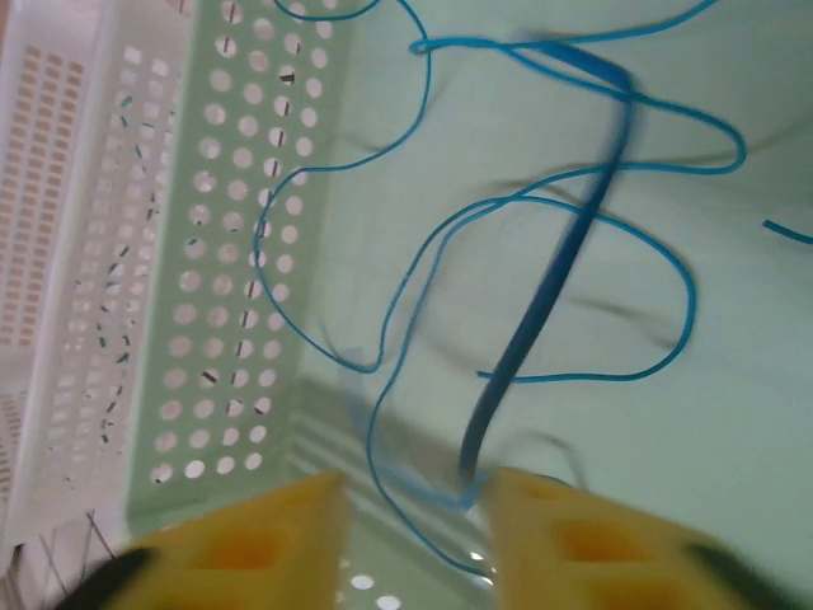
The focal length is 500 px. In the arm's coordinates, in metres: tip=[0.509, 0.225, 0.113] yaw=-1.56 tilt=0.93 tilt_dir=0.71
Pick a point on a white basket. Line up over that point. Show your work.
White basket: at (89, 327)
Where the gripper would land: (602, 456)
Error right in the image ≈ -0.228 m
Error up in the image ≈ 0.059 m
Image right, in the arm's axes = (cos(yaw), sin(yaw)) = (cos(-1.56), sin(-1.56)) = (0.011, -1.000)
Image up, in the arm's axes = (-sin(yaw), cos(yaw)) = (1.000, 0.011)
Move = error right × image right + error up × image up = -0.228 × (0.011, -1.000) + 0.059 × (1.000, 0.011) = (0.056, 0.229) m
Target = tip + move = (0.509, 0.225) + (0.056, 0.229) = (0.565, 0.454) m
Length of the move = √(0.056² + 0.229²) = 0.236 m
Lined up before moving (within 0.02 m)? 0.236 ≥ 0.02, so no
